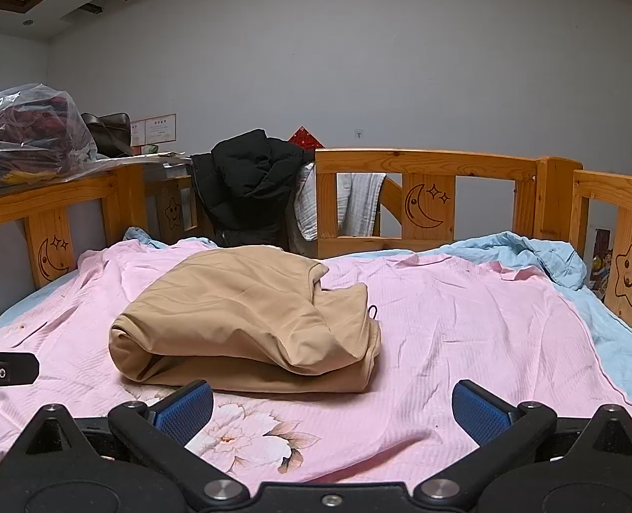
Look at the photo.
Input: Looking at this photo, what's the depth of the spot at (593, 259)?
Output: The distance from the camera to the spot at (593, 259) is 7.1 feet.
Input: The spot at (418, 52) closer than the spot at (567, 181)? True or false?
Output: false
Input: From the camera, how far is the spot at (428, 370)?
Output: The spot at (428, 370) is at a depth of 1.3 feet.
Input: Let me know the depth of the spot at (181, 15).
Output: In this image, the depth of the spot at (181, 15) is roughly 7.9 feet.
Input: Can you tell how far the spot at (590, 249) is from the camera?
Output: Measured from the camera, the spot at (590, 249) is 7.2 feet away.
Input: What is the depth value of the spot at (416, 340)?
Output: From where the picture was taken, the spot at (416, 340) is about 1.5 feet away.
